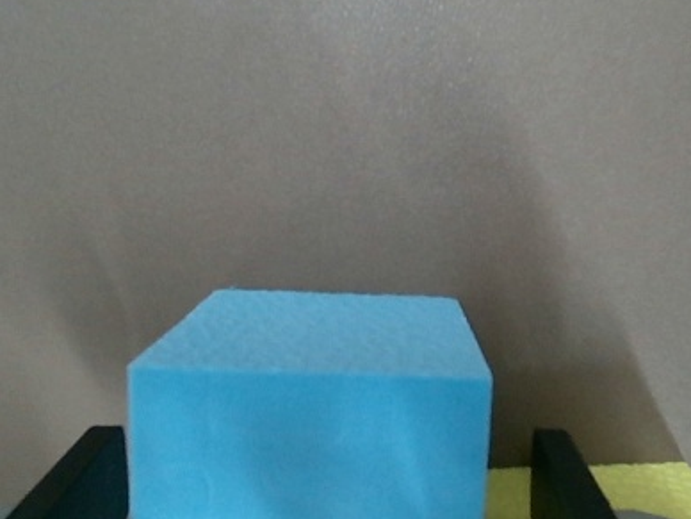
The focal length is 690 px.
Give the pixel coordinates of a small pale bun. Not in this picture.
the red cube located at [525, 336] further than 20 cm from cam Not in the image.
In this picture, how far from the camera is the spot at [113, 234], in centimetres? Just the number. 17.1
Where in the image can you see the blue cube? [308, 475]
